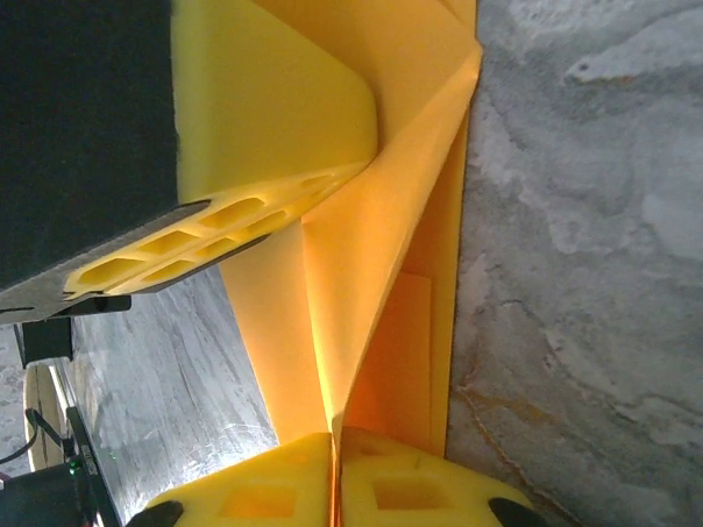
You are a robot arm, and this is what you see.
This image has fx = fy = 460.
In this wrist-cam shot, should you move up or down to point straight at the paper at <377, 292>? Up.
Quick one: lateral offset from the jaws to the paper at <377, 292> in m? 0.008 metres right.
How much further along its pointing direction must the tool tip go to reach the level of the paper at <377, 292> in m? Approximately 0.007 metres.
